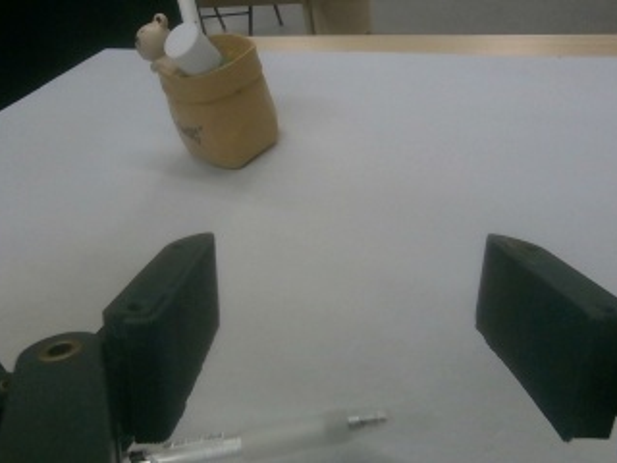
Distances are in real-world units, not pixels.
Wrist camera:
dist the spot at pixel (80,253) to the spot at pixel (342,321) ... 192mm
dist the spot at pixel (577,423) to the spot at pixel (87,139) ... 447mm
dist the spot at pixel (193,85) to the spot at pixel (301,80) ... 170mm
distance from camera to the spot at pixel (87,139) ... 410mm
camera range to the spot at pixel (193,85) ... 274mm
